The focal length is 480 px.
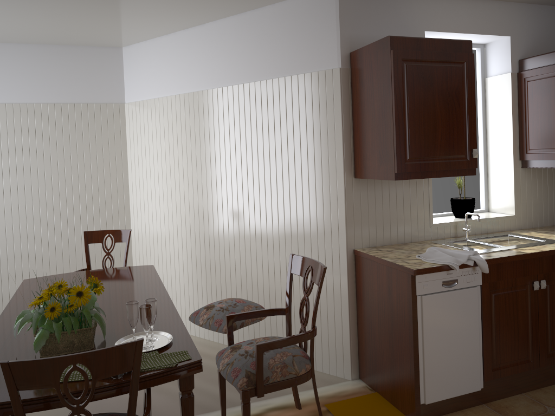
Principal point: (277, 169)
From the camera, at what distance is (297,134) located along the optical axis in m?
3.15

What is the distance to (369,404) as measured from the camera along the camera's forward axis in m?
2.68

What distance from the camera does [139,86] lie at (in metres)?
4.17

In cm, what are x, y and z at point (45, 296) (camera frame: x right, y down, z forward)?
(-81, 44, 168)

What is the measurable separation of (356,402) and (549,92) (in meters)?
2.34

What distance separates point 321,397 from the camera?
280cm

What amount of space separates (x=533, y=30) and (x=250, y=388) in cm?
316

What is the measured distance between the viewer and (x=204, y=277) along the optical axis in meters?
3.76

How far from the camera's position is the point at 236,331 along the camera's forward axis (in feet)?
11.7

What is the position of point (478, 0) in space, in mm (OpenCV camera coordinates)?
(1392, -1169, 3313)

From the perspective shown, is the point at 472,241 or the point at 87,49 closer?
the point at 472,241

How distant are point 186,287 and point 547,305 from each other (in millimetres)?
2572

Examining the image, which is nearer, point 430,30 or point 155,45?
point 430,30

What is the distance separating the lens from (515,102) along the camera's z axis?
3.44 m

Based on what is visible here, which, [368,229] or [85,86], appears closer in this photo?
[368,229]

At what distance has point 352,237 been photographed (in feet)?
9.80

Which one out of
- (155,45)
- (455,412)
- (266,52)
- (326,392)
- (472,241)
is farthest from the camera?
(155,45)

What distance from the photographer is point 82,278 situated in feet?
9.07

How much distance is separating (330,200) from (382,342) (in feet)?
2.90

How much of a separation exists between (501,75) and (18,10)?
3.38 m

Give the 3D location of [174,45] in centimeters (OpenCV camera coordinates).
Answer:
(-83, -100, 386)

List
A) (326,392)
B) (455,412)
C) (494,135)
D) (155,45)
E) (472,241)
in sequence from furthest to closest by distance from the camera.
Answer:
(155,45), (494,135), (472,241), (326,392), (455,412)

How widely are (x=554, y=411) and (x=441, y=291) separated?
0.89m
